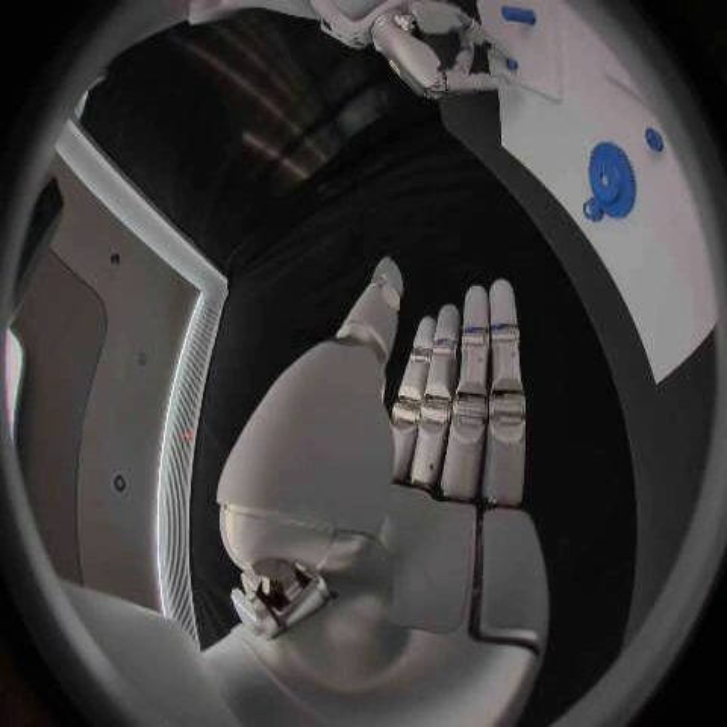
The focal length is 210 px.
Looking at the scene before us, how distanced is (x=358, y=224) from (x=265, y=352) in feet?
2.525

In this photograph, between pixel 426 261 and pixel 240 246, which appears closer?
pixel 426 261

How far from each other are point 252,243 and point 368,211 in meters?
1.177

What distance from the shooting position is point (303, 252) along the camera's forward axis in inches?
47.25

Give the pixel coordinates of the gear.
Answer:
[611,180]

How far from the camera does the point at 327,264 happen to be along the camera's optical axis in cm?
104.6

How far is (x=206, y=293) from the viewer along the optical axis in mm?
1624

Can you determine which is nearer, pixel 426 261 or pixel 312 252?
pixel 426 261

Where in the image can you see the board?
(667,273)

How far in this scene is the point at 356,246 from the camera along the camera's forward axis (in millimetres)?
977

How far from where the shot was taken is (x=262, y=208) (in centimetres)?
129.3

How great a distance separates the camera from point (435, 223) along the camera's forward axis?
0.788 m

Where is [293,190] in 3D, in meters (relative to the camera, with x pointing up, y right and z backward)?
(0.974, -0.509, -1.207)

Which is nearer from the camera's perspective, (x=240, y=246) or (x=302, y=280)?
(x=302, y=280)

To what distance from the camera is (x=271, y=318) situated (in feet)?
3.828

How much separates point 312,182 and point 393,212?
67.3 centimetres

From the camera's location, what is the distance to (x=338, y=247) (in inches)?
41.02

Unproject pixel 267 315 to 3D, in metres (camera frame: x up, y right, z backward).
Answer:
(0.239, -0.618, -1.201)

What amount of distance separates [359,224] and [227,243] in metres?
1.344
